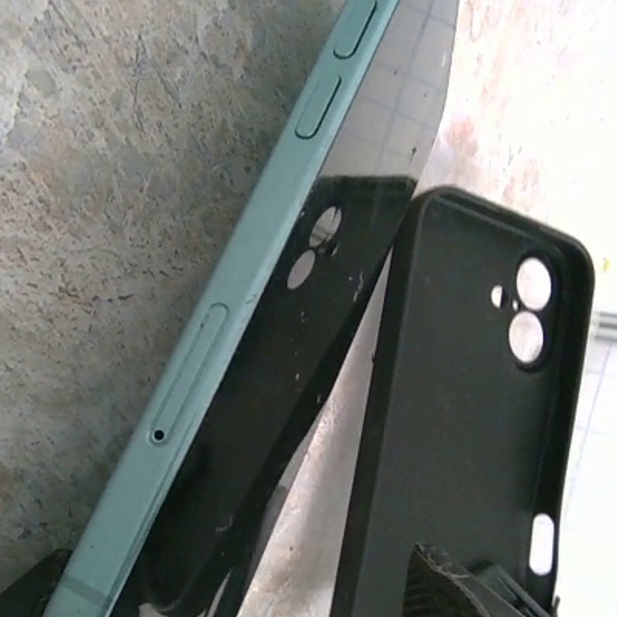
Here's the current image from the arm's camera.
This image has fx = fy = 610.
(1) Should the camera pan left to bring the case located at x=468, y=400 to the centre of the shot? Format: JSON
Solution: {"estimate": "no"}
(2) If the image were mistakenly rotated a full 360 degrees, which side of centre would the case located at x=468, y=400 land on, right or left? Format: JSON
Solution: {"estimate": "right"}
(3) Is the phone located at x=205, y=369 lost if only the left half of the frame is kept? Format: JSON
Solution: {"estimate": "no"}
